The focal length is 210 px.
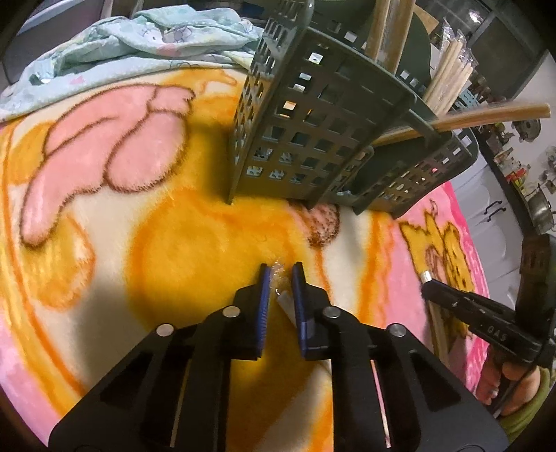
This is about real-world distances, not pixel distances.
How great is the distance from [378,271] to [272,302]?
3.70 inches

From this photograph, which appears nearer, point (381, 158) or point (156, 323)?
point (156, 323)

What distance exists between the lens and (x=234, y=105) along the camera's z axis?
0.18m

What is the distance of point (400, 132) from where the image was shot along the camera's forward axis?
10.9cm

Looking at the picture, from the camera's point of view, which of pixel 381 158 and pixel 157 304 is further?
pixel 381 158

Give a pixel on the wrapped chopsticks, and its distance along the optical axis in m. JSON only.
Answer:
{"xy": [283, 296], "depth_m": 0.116}

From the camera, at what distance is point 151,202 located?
110 mm

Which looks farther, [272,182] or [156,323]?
[272,182]

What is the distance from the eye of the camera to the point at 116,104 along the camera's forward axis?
129mm

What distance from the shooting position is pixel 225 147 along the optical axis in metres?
0.15

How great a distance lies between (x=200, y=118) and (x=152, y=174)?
71 millimetres

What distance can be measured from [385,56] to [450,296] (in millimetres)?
198

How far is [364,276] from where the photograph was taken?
5.79 inches

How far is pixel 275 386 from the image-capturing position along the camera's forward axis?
89 millimetres

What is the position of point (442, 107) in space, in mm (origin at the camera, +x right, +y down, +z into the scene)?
(146, -101, 127)

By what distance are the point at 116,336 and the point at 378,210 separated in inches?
8.80

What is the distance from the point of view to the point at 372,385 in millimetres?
43

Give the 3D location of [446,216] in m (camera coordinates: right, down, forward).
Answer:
(0.282, -0.008, 0.277)
